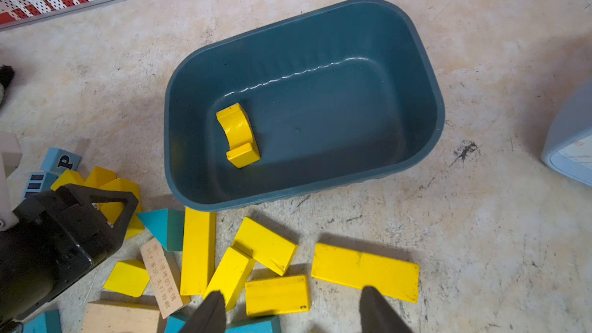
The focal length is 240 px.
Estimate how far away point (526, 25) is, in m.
0.266
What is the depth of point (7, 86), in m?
0.409
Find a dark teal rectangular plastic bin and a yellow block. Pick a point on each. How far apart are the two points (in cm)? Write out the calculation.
Dark teal rectangular plastic bin: at (329, 78), depth ≈ 28.8 cm
Yellow block: at (346, 267), depth ≈ 22.1 cm
Difference in the image plane ≈ 18.3 cm
Depth difference = 28.8 − 22.1 = 6.7 cm
Total distance = √(difference in the image plane² + depth difference²) = √(18.3² + 6.7²) = 19.5 cm
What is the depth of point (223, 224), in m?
0.270
